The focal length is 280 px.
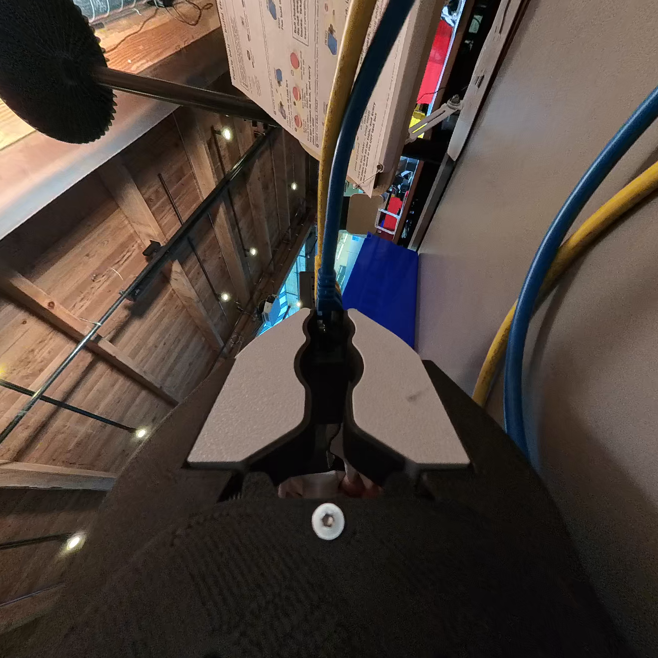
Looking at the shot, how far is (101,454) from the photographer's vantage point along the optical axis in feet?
11.554

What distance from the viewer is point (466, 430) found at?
7.1cm

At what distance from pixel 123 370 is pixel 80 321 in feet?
3.912

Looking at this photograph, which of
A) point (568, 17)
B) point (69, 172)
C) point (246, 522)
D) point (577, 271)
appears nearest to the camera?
point (246, 522)

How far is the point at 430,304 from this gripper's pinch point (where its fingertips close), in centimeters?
20.9

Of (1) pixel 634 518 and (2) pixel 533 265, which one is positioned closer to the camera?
(1) pixel 634 518

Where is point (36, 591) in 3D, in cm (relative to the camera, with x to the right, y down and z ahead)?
(-331.2, 297.1, 312.2)

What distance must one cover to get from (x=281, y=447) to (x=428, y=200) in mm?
649

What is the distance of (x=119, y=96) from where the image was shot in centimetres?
165.9

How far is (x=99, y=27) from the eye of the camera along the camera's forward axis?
1809 millimetres

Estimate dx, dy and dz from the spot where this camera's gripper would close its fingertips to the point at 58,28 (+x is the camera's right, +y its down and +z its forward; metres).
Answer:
(-0.798, -0.878, 0.669)

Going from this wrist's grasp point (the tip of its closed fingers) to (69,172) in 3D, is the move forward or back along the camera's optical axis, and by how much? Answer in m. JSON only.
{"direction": "forward", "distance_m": 1.258}

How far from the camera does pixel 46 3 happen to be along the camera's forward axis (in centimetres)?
78.5

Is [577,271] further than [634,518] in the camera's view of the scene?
Yes

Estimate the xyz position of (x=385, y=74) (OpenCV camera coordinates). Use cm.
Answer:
(6.8, -30.8, 33.4)

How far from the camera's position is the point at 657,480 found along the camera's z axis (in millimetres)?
62

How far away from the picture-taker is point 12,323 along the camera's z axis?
2.236 meters

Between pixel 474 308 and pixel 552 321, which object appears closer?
pixel 552 321

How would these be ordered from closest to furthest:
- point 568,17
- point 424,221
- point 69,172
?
point 568,17, point 424,221, point 69,172

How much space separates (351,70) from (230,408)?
3.99 inches

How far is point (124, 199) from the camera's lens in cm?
274.9

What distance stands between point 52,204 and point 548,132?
3.338m

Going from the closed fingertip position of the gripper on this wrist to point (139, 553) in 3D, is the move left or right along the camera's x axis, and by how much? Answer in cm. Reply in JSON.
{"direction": "left", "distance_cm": 3.2}

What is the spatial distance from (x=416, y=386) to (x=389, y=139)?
0.406 m

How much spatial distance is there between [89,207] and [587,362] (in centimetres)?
358.6

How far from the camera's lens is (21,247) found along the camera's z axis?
85.28 inches

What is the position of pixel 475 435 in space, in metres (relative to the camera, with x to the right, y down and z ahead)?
(0.037, 0.027, 0.070)
